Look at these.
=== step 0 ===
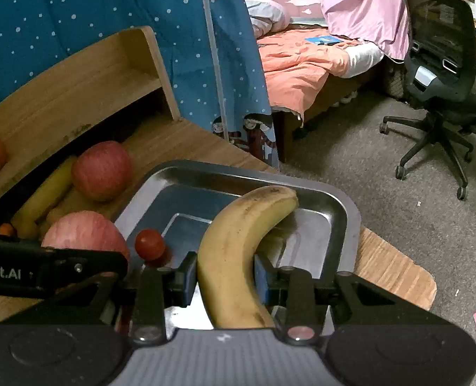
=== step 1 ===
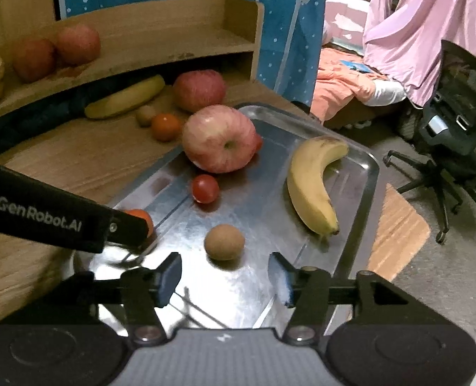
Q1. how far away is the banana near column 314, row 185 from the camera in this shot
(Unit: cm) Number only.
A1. 21.3

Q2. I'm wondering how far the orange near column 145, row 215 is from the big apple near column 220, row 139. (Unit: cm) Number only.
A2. 8.6

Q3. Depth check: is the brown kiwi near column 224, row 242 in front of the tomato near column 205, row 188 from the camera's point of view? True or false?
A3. true

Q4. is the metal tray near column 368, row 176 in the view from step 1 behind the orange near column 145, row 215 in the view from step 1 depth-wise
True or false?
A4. true

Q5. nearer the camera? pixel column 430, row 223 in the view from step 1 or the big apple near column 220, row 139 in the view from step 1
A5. big apple near column 220, row 139 in the view from step 1

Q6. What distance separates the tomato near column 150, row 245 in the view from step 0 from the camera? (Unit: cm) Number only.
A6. 18.5

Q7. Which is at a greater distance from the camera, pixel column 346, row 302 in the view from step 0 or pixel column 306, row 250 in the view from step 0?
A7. pixel column 306, row 250 in the view from step 0

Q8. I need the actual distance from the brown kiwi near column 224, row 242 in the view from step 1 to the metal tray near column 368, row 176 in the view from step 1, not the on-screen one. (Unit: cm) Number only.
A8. 18.6

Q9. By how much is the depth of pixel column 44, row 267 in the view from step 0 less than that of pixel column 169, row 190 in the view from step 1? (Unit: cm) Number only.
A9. 14.7

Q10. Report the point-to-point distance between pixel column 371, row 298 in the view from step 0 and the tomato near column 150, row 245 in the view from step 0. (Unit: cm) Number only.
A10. 15.7

